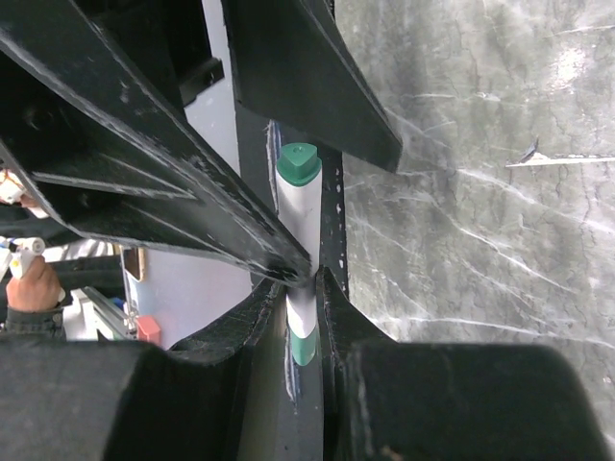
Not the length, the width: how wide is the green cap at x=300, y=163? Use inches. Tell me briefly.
Just about 0.5 inches.
